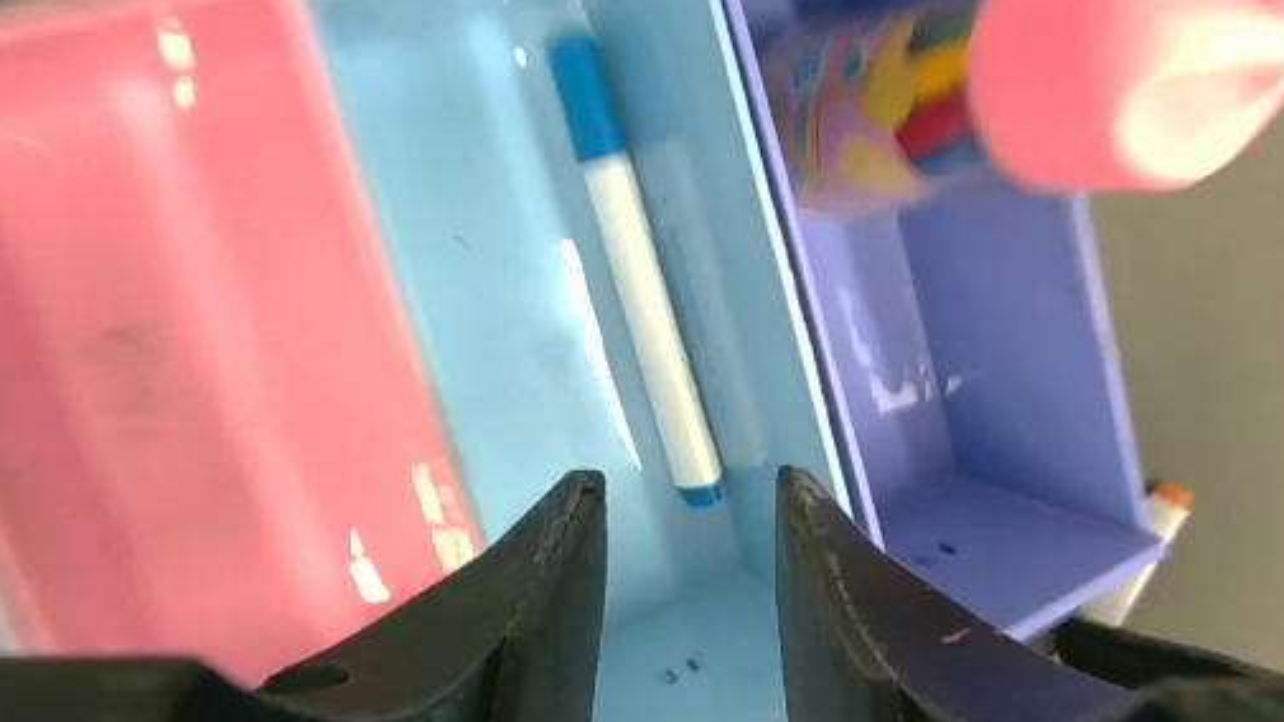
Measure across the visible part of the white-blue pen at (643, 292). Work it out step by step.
True span ≈ 12.4 cm
Endpoints: (567, 31), (705, 505)
Span in the image = √((705 - 567)² + (505 - 31)²) = 494 px
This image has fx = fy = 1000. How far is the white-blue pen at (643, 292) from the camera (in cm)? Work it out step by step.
Depth = focal length · true span / span in the image = 1000 · 12.4 / 494 = 25.1 cm
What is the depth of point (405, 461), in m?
0.24
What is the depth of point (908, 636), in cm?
8.3
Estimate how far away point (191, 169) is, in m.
0.22
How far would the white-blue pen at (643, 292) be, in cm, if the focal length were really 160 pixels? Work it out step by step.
Depth = focal length · true span / span in the image = 160 · 12.4 / 494 = 4.0 cm
